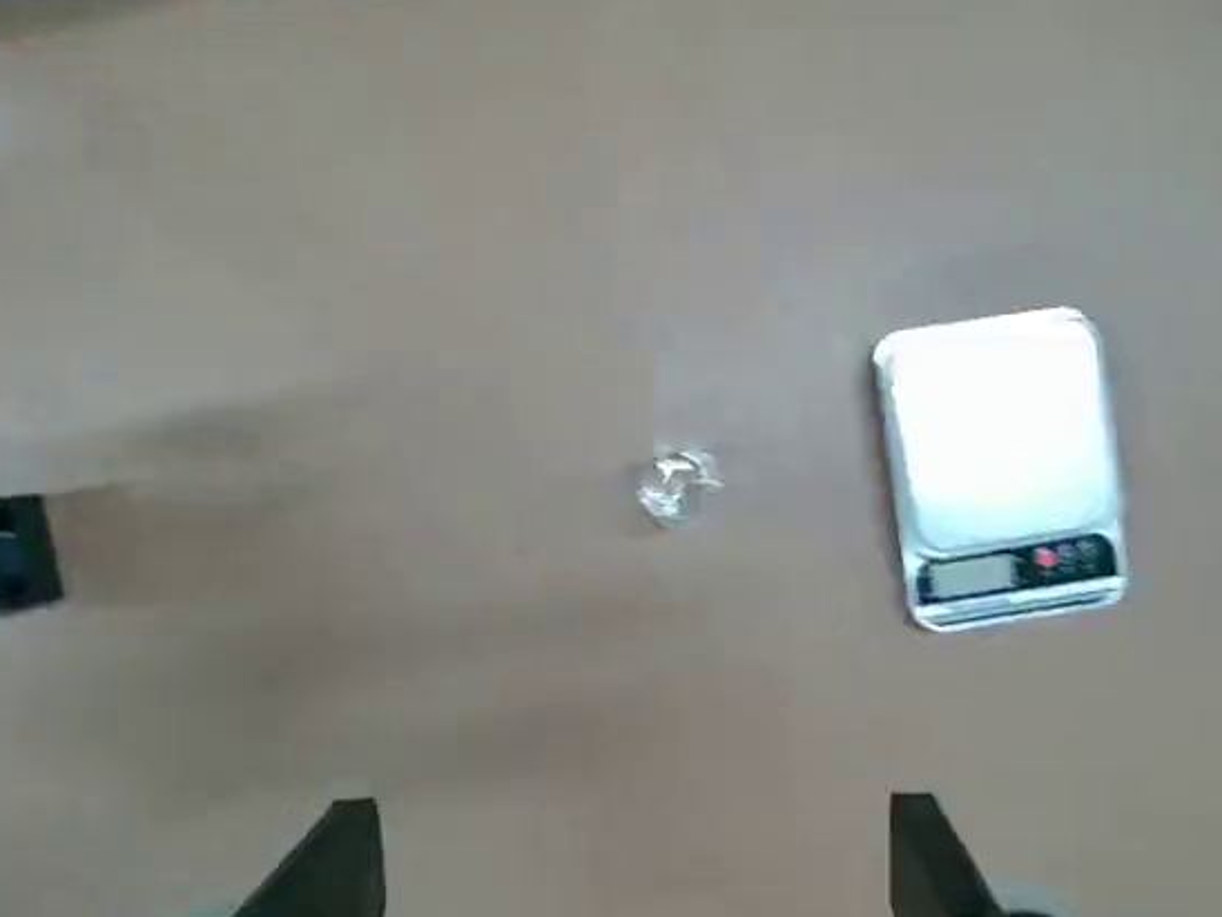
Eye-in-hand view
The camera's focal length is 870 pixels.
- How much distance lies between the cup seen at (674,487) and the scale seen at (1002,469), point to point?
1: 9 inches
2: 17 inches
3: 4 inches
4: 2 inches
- 1: 9 inches
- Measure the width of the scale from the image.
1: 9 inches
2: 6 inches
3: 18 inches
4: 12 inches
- 2: 6 inches
